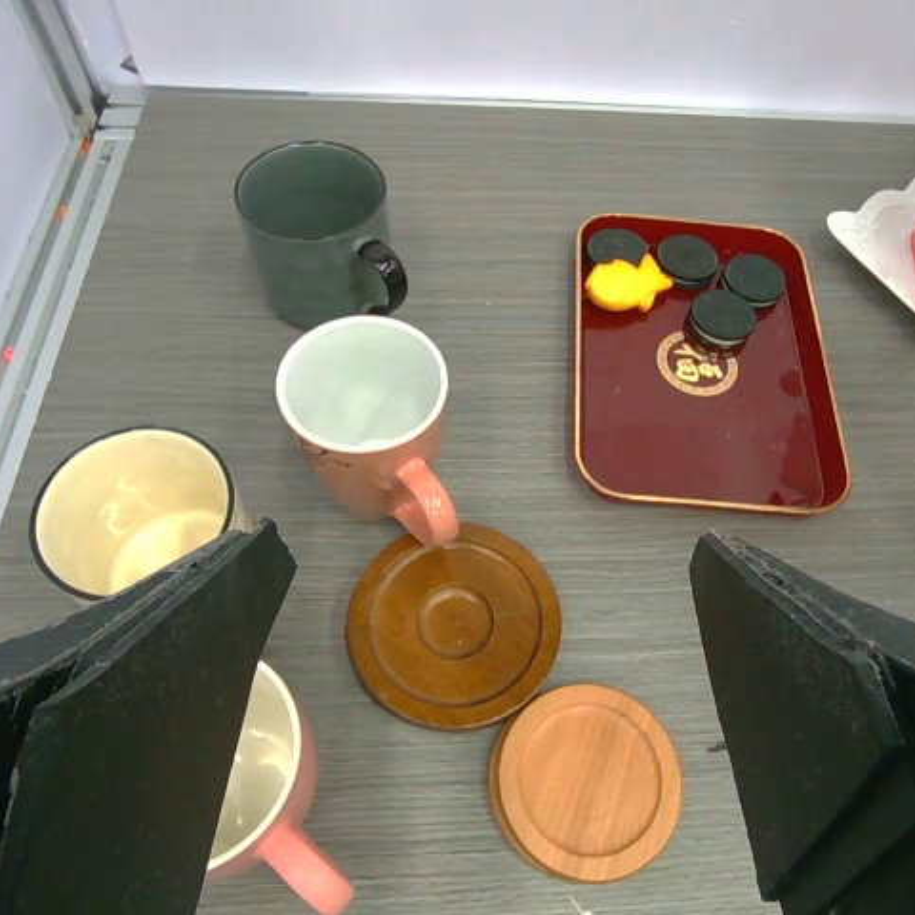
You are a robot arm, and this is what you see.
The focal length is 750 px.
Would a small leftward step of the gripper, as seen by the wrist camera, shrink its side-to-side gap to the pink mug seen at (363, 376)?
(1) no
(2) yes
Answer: (2)
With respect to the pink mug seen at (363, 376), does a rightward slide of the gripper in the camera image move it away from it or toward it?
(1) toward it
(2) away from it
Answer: (2)
